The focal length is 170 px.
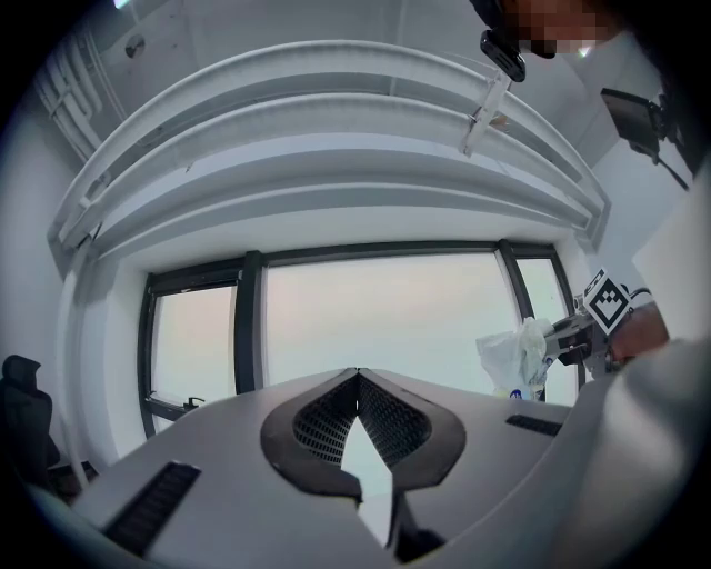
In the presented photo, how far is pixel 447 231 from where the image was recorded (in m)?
0.884

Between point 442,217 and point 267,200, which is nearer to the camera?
point 267,200

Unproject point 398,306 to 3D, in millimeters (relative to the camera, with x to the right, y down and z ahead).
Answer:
(224, 111, 871)

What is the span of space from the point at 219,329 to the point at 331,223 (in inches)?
31.45

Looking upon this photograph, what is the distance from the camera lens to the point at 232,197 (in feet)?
2.119

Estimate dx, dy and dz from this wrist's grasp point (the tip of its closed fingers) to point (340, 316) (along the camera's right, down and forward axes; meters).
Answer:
(-0.086, 0.103, 0.725)

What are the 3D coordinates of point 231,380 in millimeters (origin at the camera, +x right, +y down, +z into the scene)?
(-619, 477, 659)

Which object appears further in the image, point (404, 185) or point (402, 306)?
point (402, 306)

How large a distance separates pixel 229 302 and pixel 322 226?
64.4 cm

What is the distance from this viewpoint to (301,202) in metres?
0.636

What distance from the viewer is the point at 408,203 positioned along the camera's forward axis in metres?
0.670

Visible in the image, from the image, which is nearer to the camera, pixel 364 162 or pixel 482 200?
pixel 364 162

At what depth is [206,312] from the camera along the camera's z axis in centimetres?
75.1

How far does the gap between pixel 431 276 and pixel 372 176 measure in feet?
2.090

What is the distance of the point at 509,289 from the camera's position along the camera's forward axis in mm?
951

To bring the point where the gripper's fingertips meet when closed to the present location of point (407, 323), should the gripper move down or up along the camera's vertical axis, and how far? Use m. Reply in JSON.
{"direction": "down", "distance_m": 0.149}

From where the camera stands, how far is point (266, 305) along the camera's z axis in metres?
0.827

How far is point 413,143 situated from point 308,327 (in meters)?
0.989

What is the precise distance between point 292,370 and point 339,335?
288 mm

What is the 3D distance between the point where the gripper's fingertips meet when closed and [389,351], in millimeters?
752

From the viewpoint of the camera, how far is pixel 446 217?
29.62 inches

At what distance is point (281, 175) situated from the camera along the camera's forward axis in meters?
0.665

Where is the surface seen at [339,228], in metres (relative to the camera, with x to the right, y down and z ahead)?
(-0.077, -0.266, 0.760)

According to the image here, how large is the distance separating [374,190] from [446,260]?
0.630m

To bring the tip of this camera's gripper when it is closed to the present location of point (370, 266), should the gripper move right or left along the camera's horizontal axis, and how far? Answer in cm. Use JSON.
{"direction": "right", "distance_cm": 7.4}
